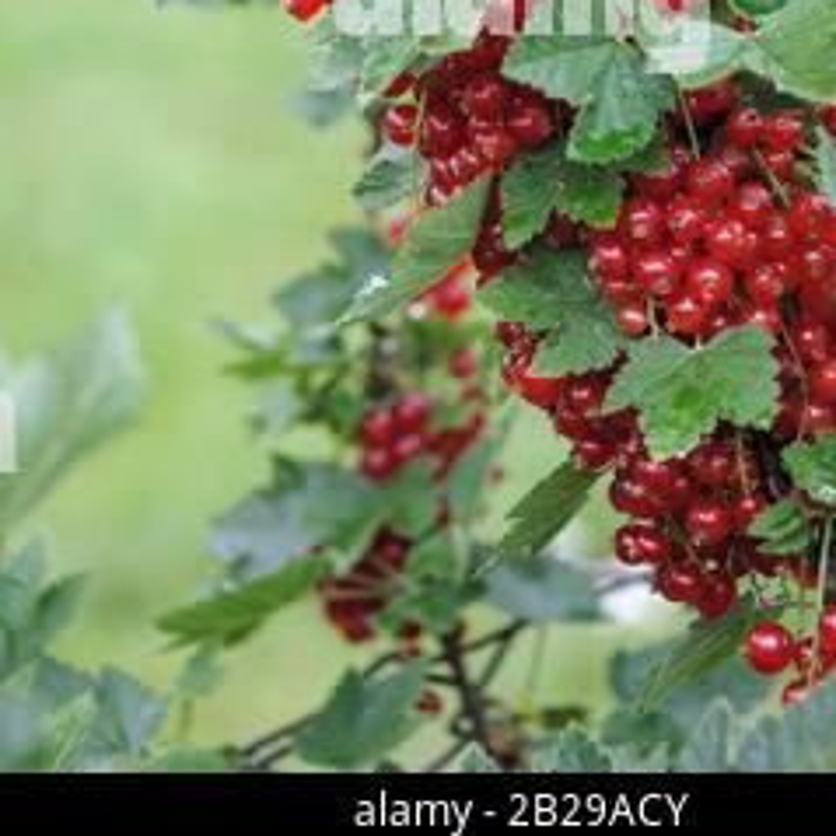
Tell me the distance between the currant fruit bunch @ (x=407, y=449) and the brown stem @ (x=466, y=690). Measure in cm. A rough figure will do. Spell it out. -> eight centimetres
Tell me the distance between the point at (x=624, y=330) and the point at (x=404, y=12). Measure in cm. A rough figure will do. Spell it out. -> eight centimetres
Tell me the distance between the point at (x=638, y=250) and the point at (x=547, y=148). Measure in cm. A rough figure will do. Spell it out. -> three centimetres
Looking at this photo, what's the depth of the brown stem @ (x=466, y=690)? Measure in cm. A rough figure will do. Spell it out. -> ninety-seven centimetres
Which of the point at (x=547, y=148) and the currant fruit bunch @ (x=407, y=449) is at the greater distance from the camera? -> the currant fruit bunch @ (x=407, y=449)
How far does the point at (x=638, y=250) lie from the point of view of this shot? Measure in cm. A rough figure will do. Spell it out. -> sixty-nine centimetres
